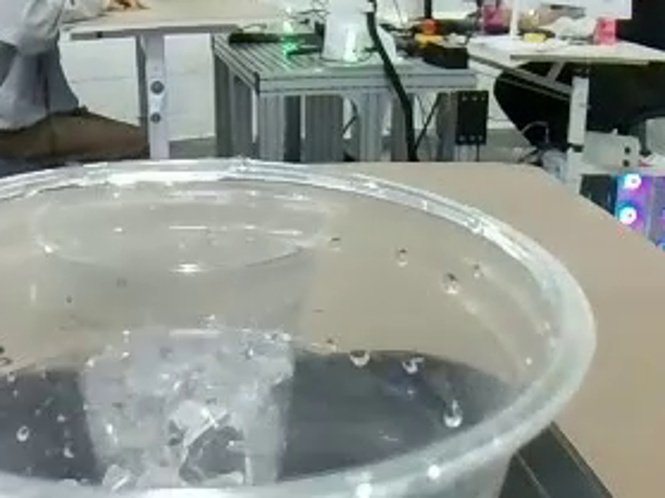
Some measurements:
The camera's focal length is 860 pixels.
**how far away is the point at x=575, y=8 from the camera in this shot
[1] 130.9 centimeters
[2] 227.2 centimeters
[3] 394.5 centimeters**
2

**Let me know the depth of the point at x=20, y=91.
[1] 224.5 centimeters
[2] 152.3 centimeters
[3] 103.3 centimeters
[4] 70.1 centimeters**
1

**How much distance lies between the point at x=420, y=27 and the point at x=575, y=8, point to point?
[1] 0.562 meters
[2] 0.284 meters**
1

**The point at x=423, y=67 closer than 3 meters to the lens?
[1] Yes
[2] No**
1

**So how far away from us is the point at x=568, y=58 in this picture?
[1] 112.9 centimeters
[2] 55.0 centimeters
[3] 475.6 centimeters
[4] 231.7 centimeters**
4

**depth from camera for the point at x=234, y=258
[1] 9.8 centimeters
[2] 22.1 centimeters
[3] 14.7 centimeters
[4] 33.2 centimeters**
3

